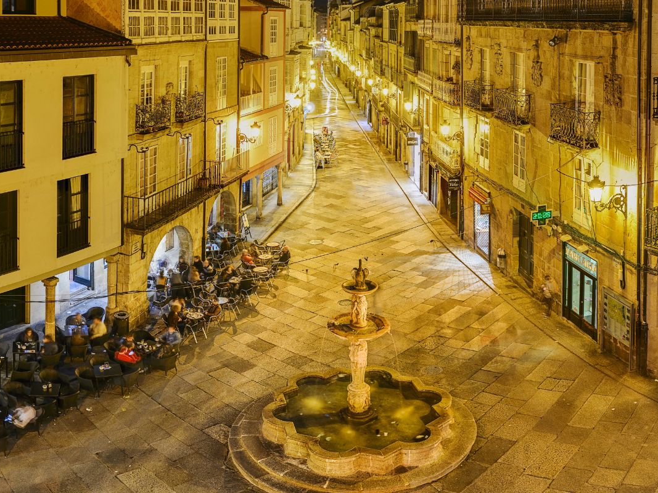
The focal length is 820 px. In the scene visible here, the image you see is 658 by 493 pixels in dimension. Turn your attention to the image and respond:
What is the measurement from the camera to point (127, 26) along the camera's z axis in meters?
26.6

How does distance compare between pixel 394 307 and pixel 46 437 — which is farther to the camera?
pixel 394 307

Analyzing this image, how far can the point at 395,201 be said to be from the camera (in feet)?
166

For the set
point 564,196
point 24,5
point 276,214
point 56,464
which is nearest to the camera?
point 56,464

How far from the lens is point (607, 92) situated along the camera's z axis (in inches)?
978

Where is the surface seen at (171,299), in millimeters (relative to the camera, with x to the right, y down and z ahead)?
(-5783, 1962, 30172)

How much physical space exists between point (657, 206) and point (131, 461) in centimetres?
1562

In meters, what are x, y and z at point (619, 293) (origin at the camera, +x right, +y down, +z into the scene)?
(8.93, 1.45, 25.18)

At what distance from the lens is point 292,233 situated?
138 feet

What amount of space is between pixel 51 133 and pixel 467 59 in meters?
22.1

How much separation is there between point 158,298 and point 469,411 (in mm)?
13405

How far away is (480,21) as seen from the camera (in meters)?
35.8

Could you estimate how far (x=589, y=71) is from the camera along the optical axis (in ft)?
86.0

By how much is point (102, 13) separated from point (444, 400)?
52.9 feet

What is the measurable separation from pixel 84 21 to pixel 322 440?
1537 cm

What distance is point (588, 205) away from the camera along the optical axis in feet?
88.0

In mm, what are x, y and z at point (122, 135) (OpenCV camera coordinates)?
(-6535, -3501, 25955)

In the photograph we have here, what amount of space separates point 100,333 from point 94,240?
9.47 ft

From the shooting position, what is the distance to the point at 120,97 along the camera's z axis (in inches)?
1012

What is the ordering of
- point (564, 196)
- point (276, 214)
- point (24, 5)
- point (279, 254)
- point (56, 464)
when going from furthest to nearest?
point (276, 214) > point (279, 254) > point (564, 196) > point (24, 5) > point (56, 464)

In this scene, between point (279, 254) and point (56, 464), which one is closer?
point (56, 464)

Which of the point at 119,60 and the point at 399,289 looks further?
the point at 399,289

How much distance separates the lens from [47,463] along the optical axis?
19111 millimetres
